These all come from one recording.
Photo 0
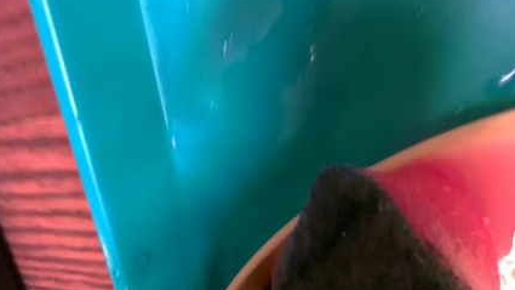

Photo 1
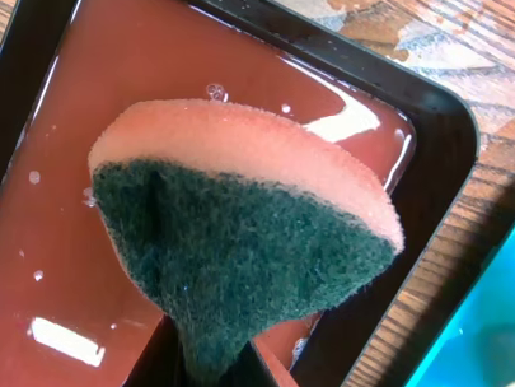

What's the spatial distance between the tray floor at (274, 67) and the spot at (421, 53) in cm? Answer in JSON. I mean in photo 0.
{"result_cm": 3.0}
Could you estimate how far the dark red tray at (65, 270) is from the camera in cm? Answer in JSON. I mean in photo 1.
{"result_cm": 20.3}
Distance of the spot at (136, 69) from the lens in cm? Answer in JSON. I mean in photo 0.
{"result_cm": 9.0}
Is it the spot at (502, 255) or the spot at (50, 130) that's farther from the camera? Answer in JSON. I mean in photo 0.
{"result": "spot at (50, 130)"}
